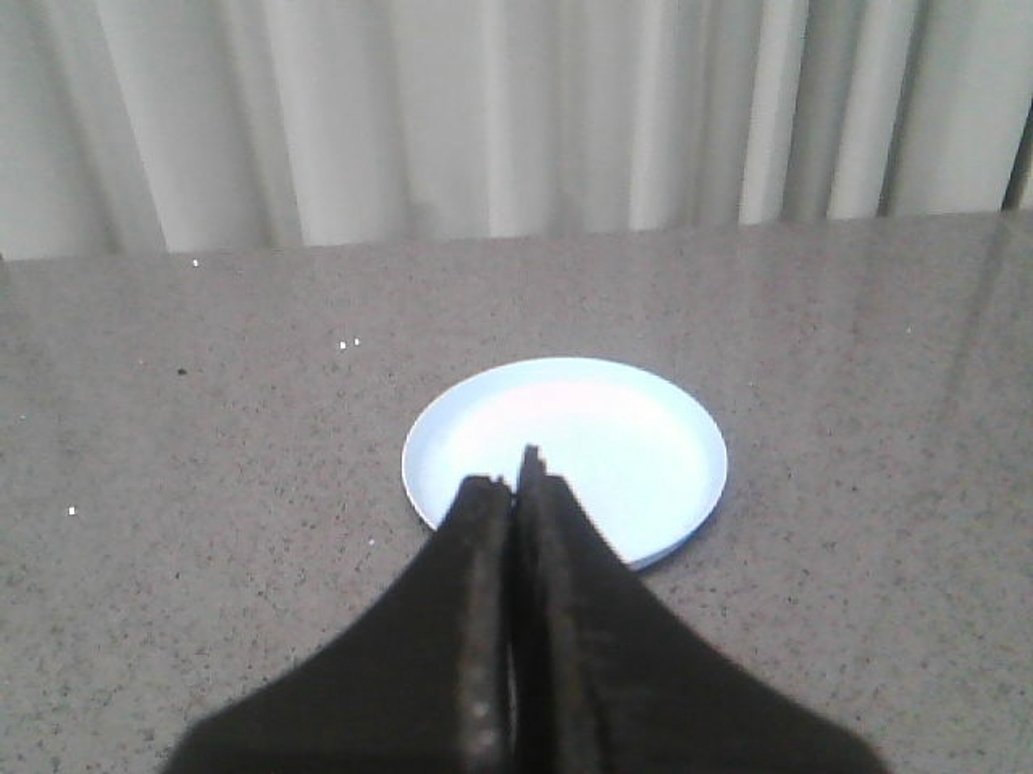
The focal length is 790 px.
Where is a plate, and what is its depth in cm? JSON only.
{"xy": [639, 452], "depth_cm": 47.7}
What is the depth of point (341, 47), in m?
0.657
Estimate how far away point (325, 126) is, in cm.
68.9
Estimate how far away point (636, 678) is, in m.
0.068
